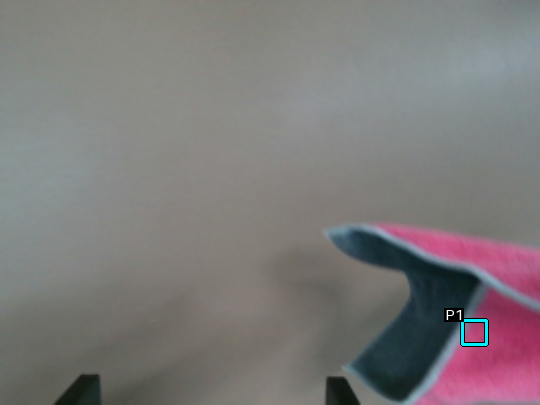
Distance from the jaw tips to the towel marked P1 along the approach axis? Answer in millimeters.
143 mm

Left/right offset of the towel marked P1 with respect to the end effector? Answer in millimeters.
Right 202 mm

